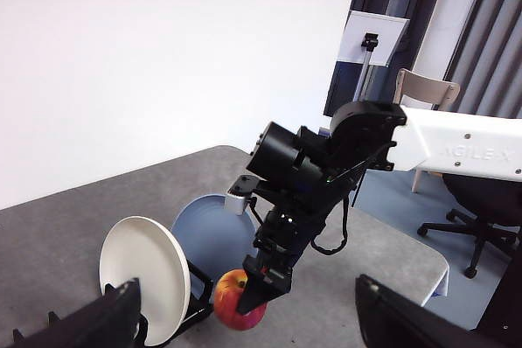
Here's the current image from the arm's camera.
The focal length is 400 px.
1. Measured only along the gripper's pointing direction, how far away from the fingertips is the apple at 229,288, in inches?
14.2 inches more.
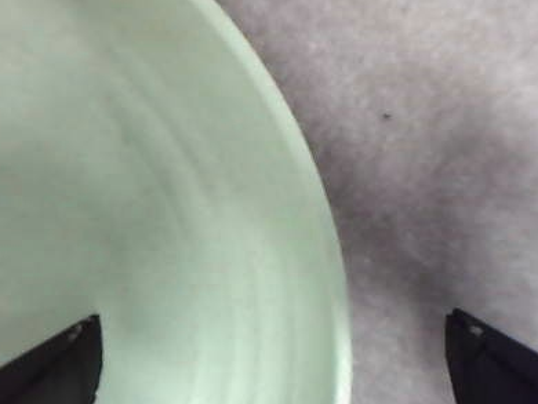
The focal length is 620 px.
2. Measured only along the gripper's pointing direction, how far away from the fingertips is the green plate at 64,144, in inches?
0.7 inches more.
